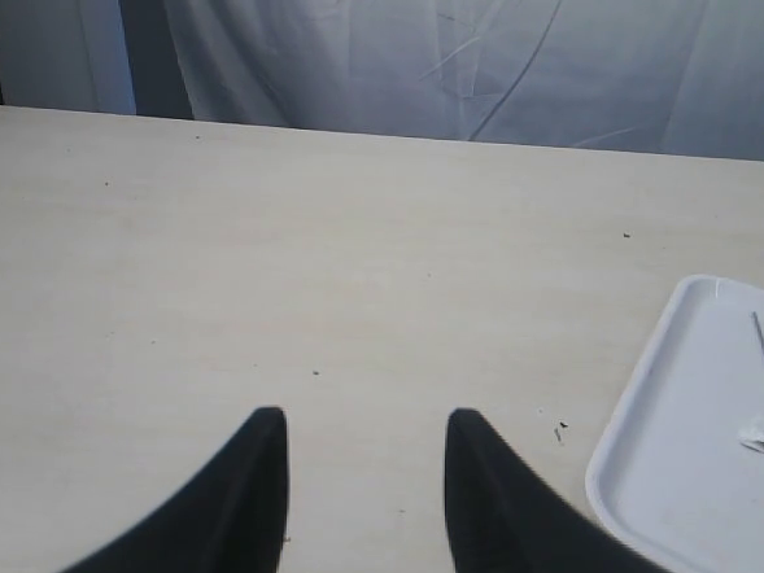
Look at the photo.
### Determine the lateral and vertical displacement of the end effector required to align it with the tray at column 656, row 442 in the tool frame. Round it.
15 cm right, 12 cm down

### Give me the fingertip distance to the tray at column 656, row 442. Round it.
25 cm

